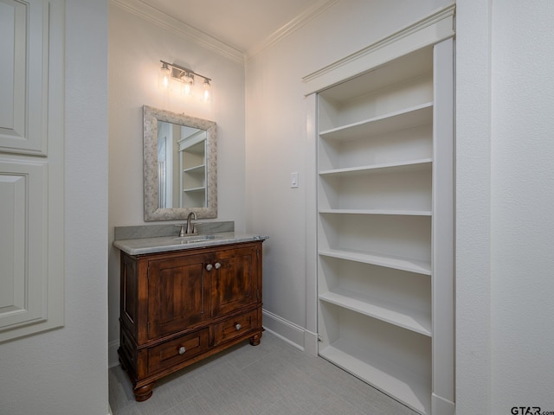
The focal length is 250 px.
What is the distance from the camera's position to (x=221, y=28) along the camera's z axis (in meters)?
2.21

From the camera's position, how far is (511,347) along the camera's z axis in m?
1.17

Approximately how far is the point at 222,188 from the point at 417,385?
213 cm

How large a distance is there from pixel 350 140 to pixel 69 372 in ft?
7.28

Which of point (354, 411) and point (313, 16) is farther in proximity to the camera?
point (313, 16)

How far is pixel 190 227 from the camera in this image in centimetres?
211

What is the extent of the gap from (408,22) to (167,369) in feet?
8.54

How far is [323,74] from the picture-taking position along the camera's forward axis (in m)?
1.84

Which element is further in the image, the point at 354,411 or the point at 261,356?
the point at 261,356

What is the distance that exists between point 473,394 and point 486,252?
667 mm

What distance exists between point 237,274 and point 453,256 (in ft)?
4.57

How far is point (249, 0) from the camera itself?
1.90m

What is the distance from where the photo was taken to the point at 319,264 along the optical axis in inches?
76.7

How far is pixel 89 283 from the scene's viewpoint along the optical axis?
3.94ft

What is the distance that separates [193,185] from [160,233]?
50 cm

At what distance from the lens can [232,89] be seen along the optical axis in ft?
8.32

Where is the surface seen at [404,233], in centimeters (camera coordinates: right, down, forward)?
(88, 18, 172)

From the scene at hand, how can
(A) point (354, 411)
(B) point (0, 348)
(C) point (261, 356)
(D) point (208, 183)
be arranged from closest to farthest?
(B) point (0, 348) < (A) point (354, 411) < (C) point (261, 356) < (D) point (208, 183)

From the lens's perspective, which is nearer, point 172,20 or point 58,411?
point 58,411

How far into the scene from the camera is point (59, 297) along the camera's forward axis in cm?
113

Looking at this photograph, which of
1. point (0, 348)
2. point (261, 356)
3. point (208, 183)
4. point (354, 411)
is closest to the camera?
point (0, 348)

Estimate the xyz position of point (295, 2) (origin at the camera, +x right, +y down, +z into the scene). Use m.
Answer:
(0.14, -1.58, 1.92)

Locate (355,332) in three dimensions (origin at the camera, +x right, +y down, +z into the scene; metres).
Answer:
(0.63, 1.00, 2.00)
